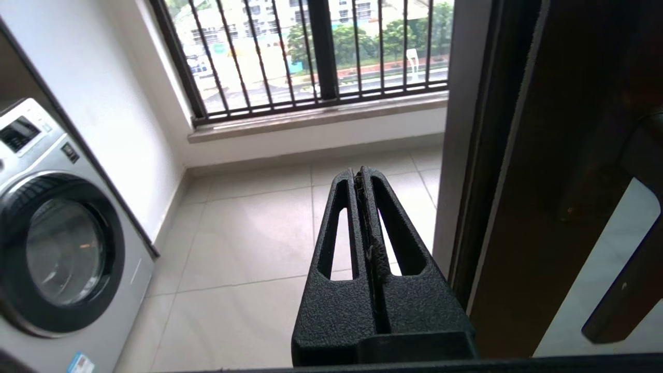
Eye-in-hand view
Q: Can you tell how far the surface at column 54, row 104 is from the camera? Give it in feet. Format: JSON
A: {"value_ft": 3.8}
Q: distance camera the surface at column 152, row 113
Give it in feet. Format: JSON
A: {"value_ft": 6.1}
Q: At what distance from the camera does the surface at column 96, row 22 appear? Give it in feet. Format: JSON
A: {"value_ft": 4.8}
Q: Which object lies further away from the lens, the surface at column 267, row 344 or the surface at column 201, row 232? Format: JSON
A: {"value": "surface at column 201, row 232"}
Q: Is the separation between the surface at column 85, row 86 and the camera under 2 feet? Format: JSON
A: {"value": false}
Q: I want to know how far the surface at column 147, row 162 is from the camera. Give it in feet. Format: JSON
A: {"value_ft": 5.6}
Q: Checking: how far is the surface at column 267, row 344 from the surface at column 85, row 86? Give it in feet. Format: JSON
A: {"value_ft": 4.1}
